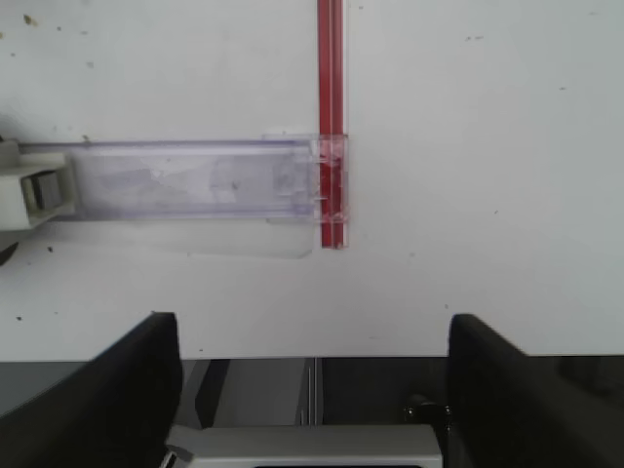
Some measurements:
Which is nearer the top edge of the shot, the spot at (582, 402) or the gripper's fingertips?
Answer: the gripper's fingertips
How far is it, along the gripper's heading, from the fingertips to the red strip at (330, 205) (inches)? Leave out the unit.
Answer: 4
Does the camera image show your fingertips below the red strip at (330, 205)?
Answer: yes
